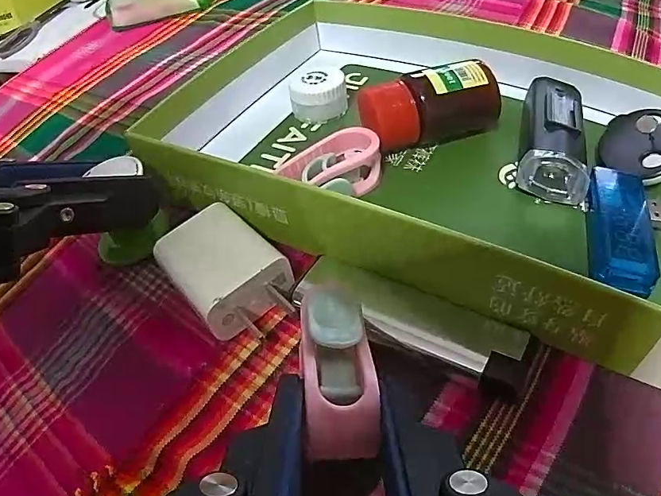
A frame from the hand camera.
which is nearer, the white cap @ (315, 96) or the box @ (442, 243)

Going with the box.

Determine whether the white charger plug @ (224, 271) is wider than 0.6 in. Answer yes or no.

Yes.

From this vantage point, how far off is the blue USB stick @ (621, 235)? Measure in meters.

The depth is 0.144 m.

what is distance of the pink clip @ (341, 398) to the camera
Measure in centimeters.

Depth: 11.5 cm.

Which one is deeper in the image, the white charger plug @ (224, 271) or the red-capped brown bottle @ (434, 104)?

The red-capped brown bottle is the more distant one.

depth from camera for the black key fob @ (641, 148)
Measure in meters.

Depth: 0.167 m.

